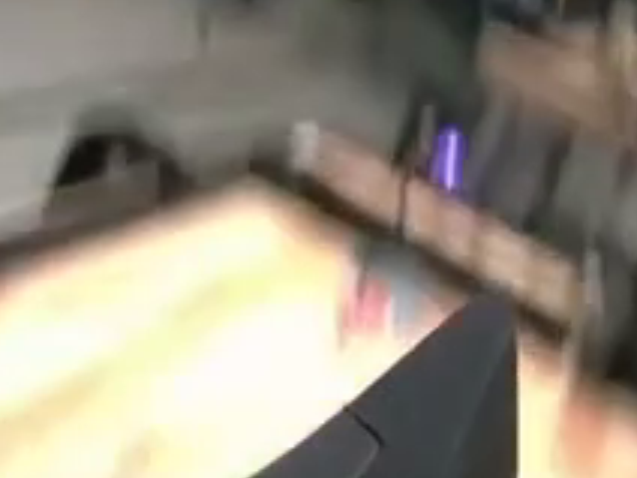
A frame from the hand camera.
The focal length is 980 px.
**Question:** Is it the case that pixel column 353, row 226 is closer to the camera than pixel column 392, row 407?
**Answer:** No

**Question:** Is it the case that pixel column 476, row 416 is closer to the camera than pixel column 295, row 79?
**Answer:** Yes

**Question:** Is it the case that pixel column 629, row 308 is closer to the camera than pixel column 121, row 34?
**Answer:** Yes

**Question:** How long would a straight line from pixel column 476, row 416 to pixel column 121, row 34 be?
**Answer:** approx 147.7 in

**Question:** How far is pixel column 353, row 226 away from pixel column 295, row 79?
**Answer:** My estimate is 122.2 in.

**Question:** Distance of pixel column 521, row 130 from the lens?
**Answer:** Approximately 109.6 in.

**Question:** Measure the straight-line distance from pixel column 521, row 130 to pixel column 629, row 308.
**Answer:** Somewhere around 81.3 in.

